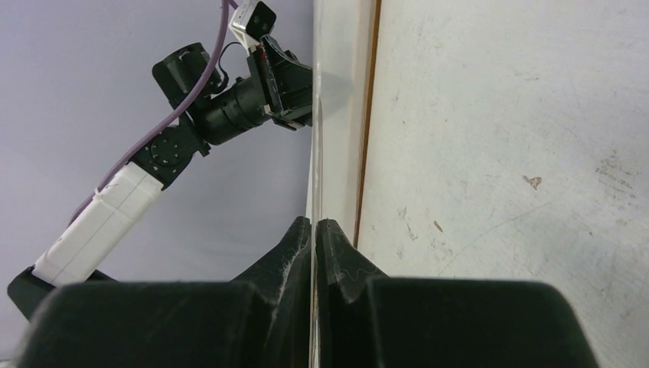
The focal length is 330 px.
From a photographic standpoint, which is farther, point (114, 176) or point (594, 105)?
point (114, 176)

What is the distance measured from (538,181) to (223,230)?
0.653 m

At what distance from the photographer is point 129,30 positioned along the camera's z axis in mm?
499

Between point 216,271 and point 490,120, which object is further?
point 216,271

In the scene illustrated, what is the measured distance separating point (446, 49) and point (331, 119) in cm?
16.4

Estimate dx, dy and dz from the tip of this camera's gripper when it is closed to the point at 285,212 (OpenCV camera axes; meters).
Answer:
(-0.078, 0.047, 0.596)

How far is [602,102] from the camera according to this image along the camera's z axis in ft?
0.450

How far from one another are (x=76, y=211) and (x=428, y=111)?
0.427m

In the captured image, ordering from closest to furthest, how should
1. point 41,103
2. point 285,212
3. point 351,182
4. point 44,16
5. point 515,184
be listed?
1. point 515,184
2. point 351,182
3. point 44,16
4. point 41,103
5. point 285,212

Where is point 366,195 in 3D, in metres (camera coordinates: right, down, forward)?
(0.051, 0.014, 0.387)

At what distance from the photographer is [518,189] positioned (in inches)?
7.11

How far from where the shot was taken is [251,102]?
39.3 cm

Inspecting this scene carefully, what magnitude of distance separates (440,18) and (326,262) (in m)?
0.218

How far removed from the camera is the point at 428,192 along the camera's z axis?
26.6 cm

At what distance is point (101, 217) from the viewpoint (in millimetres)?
400

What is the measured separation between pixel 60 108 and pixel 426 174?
0.577m

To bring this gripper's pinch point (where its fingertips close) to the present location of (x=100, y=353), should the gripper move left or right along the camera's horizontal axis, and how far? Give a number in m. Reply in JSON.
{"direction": "left", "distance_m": 0.017}

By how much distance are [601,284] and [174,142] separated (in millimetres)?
408

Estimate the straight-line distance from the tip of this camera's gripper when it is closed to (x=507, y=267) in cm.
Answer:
12.2

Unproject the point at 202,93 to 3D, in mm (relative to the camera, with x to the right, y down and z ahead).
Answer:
(-144, -108, 400)

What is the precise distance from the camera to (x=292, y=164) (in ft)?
2.267

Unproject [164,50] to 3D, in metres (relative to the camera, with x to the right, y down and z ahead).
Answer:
(-0.252, -0.211, 0.526)

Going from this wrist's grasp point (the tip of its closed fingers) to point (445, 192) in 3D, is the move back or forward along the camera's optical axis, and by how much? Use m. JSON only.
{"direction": "forward", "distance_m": 0.095}

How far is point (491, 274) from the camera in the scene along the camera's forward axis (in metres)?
0.203

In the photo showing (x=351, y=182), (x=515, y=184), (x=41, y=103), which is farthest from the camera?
(x=41, y=103)

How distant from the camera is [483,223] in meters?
0.208
